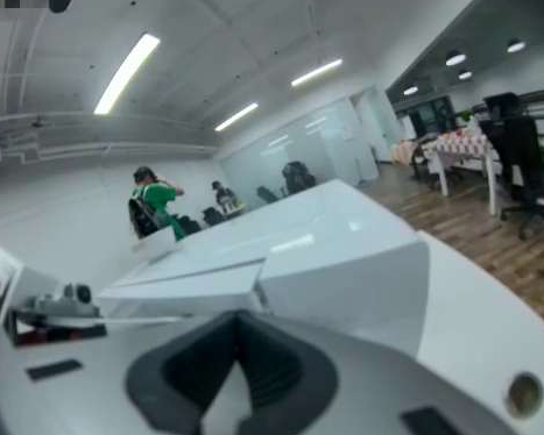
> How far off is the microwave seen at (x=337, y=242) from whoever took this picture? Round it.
About 11 cm
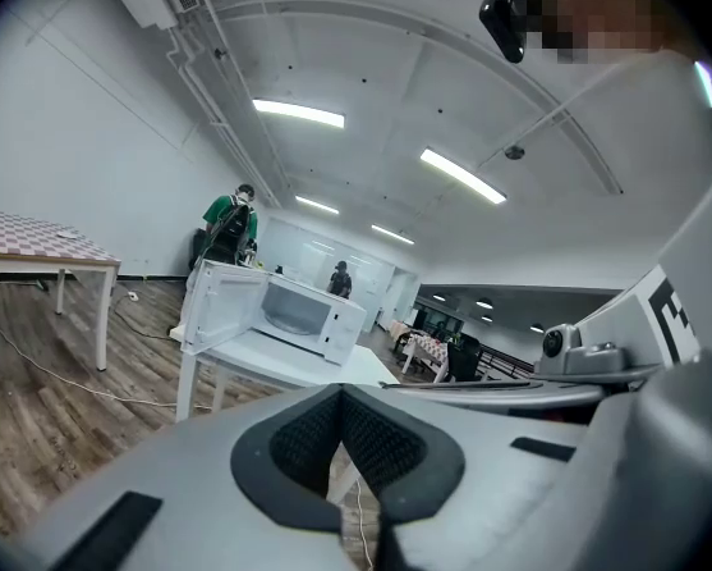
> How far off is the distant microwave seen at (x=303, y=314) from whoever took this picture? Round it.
About 98 cm
